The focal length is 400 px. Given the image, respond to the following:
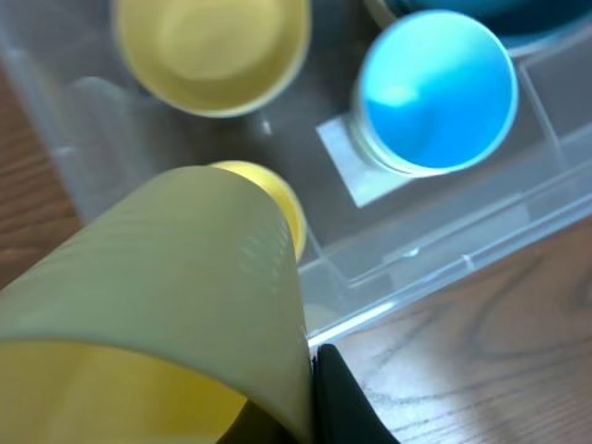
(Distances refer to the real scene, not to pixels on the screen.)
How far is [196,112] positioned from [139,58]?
5.5 centimetres

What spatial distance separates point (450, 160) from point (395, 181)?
107 millimetres

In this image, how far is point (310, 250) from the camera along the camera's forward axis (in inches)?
12.71

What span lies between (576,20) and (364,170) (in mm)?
159

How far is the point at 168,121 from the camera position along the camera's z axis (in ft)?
1.050

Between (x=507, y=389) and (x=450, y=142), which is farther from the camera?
(x=507, y=389)

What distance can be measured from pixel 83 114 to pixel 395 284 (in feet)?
0.815

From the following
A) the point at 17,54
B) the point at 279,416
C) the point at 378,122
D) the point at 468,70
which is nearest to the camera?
the point at 279,416

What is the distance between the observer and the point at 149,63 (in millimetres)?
270

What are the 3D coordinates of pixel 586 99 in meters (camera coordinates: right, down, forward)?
(0.232, -0.098, 0.316)

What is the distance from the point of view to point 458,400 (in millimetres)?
329

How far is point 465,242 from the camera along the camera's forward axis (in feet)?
1.056

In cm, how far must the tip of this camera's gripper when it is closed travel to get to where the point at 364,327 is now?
24.4

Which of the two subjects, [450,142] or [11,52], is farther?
[450,142]

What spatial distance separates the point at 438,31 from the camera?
0.201m

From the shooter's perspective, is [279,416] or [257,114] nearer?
[279,416]

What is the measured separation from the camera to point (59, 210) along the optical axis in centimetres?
32.5

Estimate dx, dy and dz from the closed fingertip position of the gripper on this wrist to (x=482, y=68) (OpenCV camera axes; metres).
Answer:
(0.099, -0.115, 0.114)

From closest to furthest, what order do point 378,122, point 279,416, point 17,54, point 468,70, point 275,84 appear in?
point 279,416 → point 17,54 → point 468,70 → point 275,84 → point 378,122

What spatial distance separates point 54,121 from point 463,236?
28.8 cm

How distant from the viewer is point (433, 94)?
0.863 feet

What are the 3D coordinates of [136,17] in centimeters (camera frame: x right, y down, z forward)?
(-10.4, -13.3, 26.1)

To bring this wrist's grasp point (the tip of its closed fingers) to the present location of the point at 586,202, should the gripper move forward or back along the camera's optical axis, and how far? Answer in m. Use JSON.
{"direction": "forward", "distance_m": 0.095}

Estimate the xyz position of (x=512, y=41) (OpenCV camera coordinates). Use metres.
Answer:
(0.126, -0.105, 0.230)

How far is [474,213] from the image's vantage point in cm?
32.0

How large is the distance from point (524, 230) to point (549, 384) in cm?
21.6

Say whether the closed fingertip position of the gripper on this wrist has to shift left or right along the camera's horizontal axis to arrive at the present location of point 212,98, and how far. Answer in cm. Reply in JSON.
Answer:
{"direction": "left", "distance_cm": 5.9}
